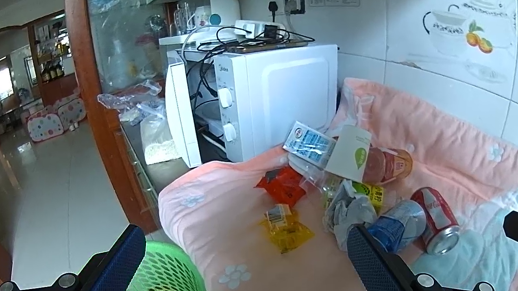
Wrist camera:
Of the lid at pixel 446,239 and the microwave at pixel 247,102, the more remote from the camera is the microwave.
In reality, the microwave at pixel 247,102 is 7.7 in wide.
The direct distance between the lid at pixel 446,239 and the microwave at pixel 247,102 works out to 15.6 in.
